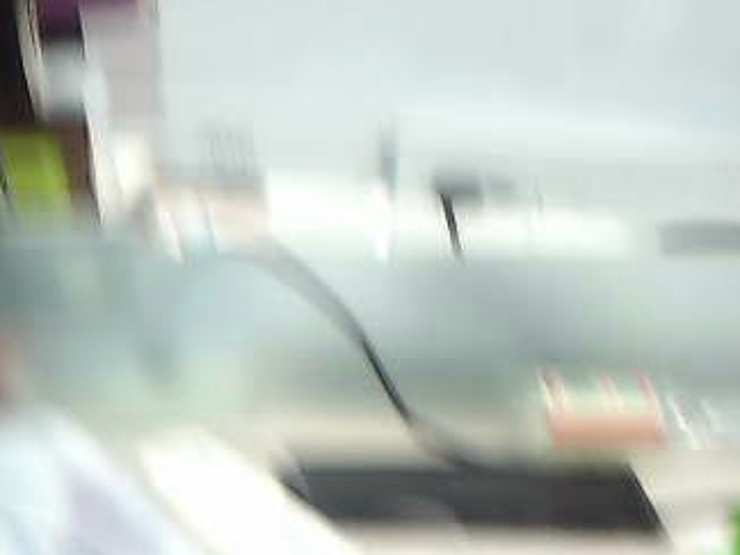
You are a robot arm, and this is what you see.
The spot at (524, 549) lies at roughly 68.8cm from the camera.
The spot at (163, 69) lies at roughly 96.9cm from the camera.
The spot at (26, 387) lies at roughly 80.7cm from the camera.
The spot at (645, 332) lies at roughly 80.7cm from the camera.
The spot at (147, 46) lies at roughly 96.8cm from the camera.
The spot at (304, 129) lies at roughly 95.3cm from the camera.
